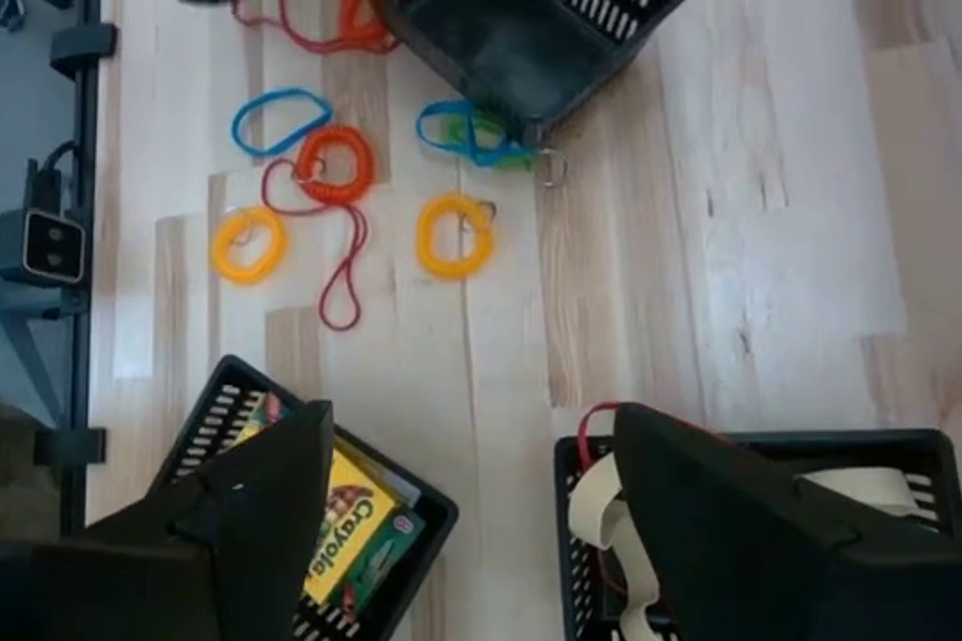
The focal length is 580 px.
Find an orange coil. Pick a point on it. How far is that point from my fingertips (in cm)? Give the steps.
Where the fingertips would meet: at (476, 424), depth ~ 10.9 cm
Orange coil: at (334, 135), depth ~ 37.6 cm
Forward = object depth - fingertip depth = 37.6 - 10.9 = 26.7 cm
Right of the fingertips ~ -6.7 cm
Down from the fingertips ~ -14.2 cm
Straight-line distance = sqrt(forward**2 + right**2 + down**2) = sqrt(26.7**2 + (-6.7)**2 + (-14.2)**2) = 31.0 cm
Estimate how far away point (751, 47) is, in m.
0.319
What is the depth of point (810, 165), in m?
0.304
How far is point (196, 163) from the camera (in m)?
0.407
